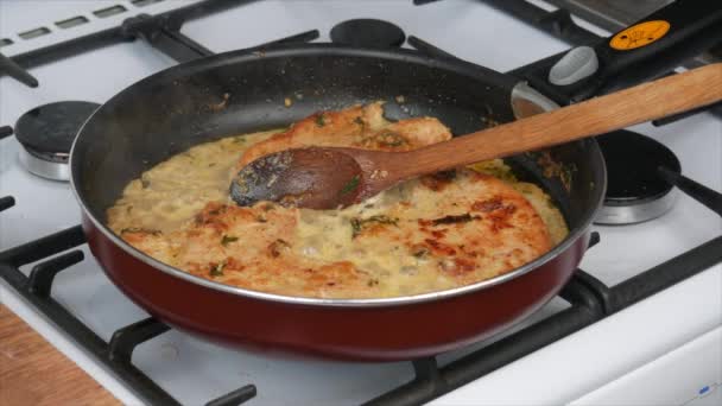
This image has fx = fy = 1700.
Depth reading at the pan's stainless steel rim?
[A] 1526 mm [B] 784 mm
B
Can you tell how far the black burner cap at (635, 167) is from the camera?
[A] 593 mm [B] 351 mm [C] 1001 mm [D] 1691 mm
C
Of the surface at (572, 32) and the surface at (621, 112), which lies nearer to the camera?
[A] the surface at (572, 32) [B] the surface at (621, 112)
B
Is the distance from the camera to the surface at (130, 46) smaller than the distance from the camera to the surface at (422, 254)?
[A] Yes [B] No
B
